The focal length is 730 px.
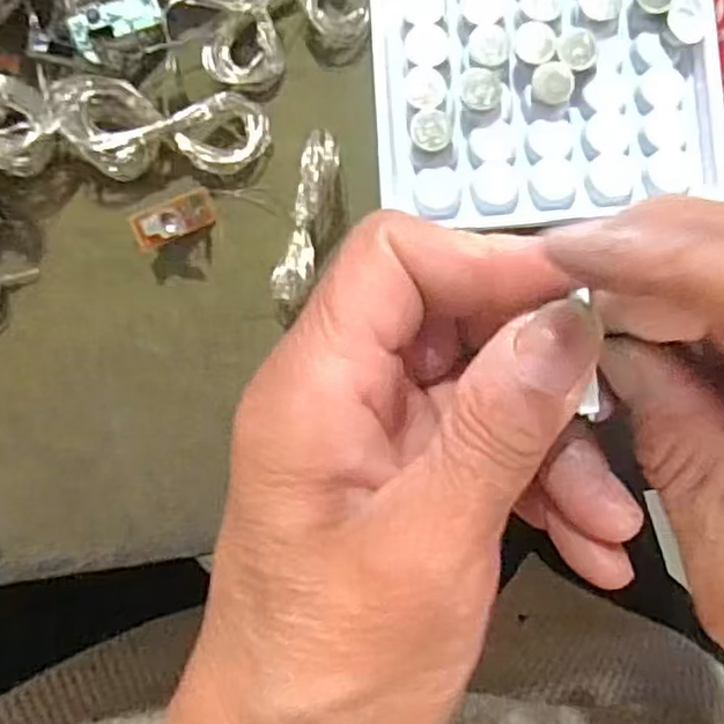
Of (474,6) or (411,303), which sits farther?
(474,6)

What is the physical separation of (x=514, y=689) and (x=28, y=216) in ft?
0.920

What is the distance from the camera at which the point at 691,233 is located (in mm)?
106

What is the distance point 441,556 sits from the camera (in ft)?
0.431

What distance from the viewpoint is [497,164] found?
195 millimetres

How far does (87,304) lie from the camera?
0.702 feet

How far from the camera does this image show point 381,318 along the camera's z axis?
0.485 feet

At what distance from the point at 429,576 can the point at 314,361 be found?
4.5 cm

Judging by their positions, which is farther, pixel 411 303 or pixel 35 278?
pixel 35 278

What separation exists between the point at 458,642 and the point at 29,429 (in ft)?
0.454

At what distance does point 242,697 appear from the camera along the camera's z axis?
0.449ft

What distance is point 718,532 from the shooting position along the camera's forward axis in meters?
0.138

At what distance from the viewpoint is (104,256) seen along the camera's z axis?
0.213 meters

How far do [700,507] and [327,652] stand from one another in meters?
0.075

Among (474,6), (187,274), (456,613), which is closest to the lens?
(456,613)

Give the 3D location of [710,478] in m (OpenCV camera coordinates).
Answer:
(0.068, 0.023, 0.139)

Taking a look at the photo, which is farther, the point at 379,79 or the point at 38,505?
the point at 38,505

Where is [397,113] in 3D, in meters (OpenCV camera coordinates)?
(0.010, -0.067, 0.192)

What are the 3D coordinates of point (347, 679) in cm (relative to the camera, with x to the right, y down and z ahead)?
(-0.2, 5.4, 13.2)

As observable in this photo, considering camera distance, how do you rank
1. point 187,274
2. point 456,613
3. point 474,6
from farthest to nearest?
point 187,274, point 474,6, point 456,613

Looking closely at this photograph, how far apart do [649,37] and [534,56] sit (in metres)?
0.033

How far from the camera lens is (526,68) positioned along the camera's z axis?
189 mm
